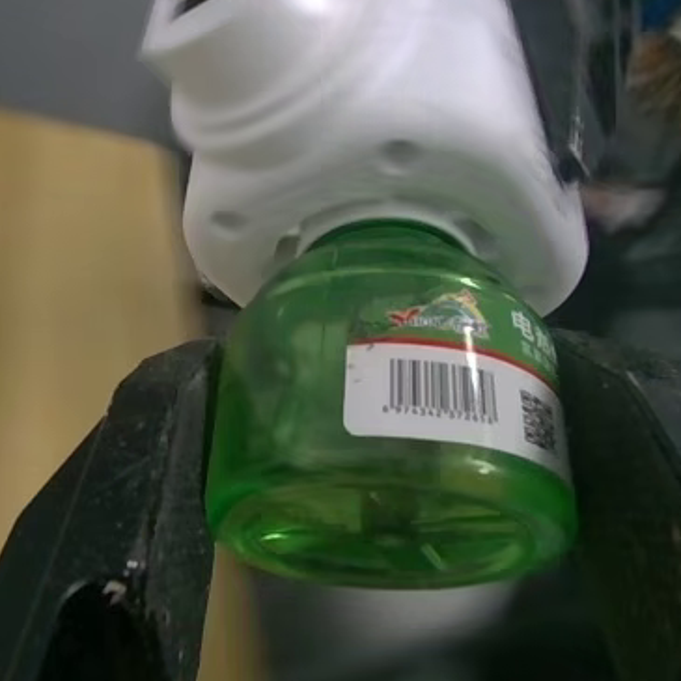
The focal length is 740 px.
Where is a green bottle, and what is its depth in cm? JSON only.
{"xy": [389, 431], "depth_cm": 6.8}
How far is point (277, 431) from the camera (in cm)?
7.2
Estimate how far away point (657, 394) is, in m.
0.071
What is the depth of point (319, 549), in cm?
8.4
